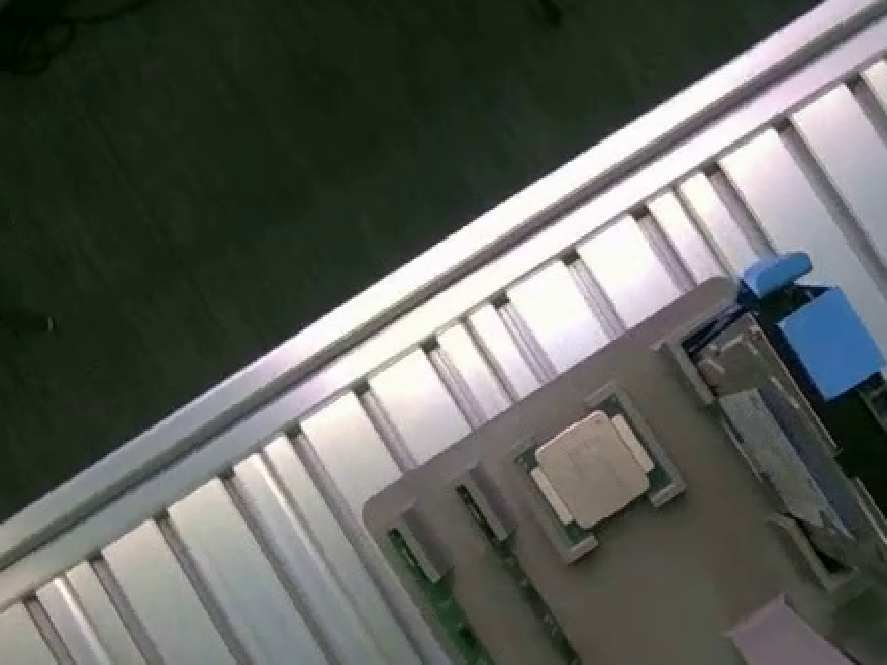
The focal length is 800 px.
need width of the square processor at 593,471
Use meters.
around 0.048 meters
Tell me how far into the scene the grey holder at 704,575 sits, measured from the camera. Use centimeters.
around 36.8 centimeters
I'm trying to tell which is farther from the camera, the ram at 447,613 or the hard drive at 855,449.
the ram
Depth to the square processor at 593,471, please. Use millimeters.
around 359 millimeters
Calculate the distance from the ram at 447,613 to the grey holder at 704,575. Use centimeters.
around 11.9 centimeters
